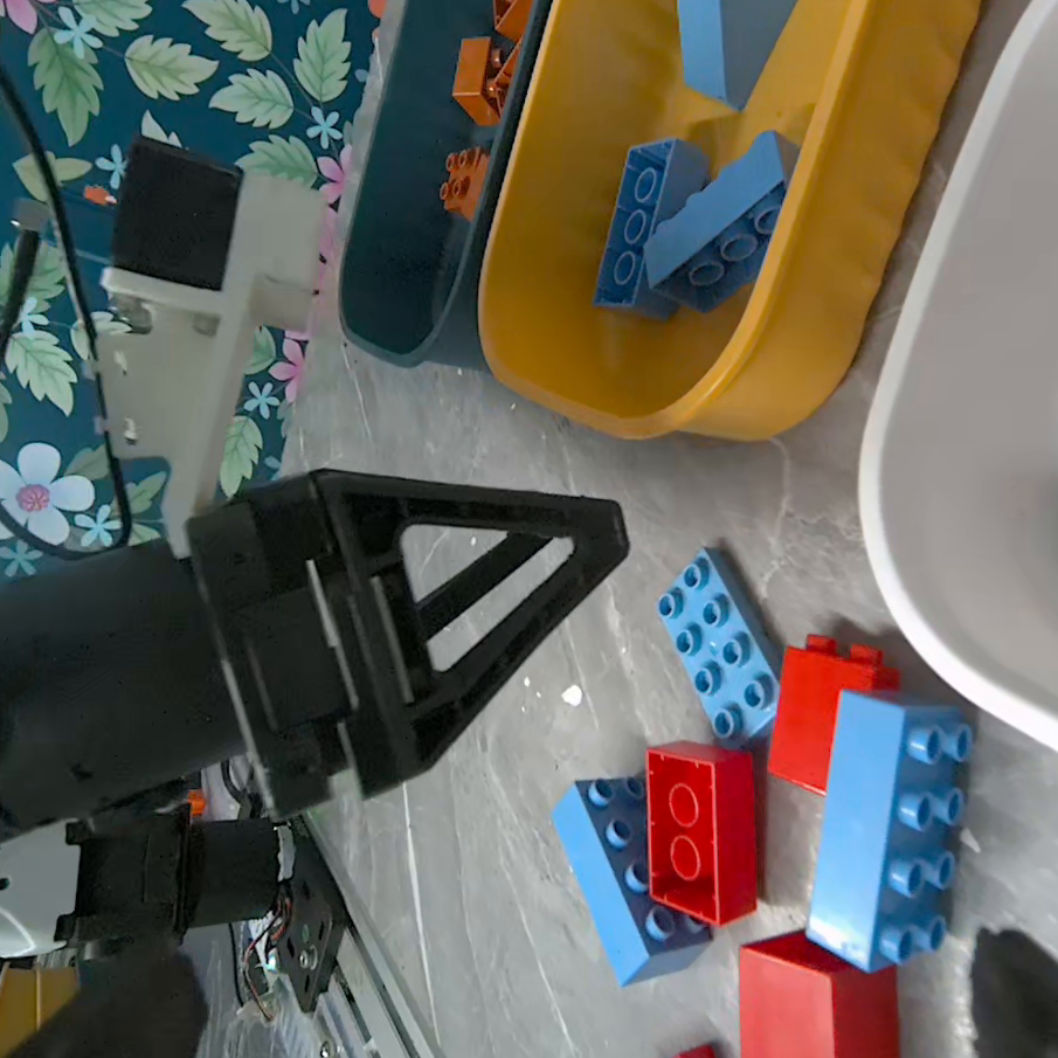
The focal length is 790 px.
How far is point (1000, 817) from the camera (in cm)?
20.9
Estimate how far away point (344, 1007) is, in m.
0.484
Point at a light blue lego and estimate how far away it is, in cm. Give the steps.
Position in the image: (903, 742)
Edge pixels: (822, 824), (952, 842)
Size in the image = √((952 - 822)² + (842 - 824)²) = 131 px
Real size ≈ 3.5 cm
Depth = focal length × real size / size in the image = 790 × 3.5 / 131 = 21.1 cm
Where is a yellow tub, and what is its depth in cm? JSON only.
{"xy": [731, 373], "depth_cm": 22.0}
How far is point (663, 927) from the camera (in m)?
0.264
